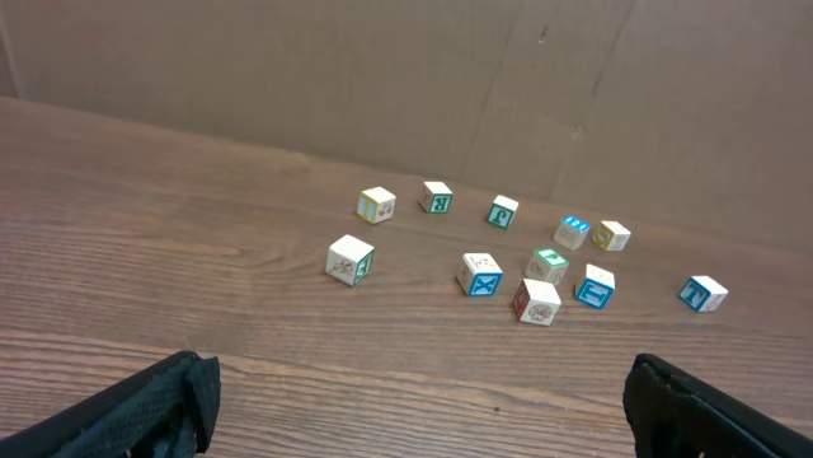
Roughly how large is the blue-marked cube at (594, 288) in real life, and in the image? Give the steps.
Physical size ≈ 4.1 cm
Opposite edges: (587, 304), (604, 270)
Size in pixels = √((604 − 587)² + (304 − 270)²) = 38 px
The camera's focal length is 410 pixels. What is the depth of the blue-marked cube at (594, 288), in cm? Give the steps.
Distance = focal length × physical size / size in pixels = 410 × 4.1 / 38 = 44.2 cm
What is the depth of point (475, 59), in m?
0.553
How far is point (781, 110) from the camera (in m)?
0.602
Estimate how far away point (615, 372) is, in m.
0.355
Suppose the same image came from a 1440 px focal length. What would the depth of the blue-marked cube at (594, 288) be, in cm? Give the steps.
Distance = focal length × physical size / size in pixels = 1440 × 4.1 / 38 = 155.4 cm
